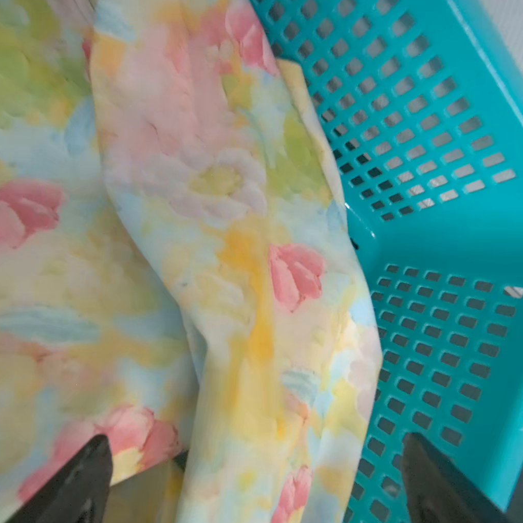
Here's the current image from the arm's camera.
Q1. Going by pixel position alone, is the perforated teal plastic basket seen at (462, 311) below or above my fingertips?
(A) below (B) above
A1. (B)

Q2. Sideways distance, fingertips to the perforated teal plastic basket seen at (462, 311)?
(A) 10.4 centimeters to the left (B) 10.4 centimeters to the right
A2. (B)

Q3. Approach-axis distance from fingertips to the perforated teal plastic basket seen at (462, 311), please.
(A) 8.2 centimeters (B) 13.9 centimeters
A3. (A)

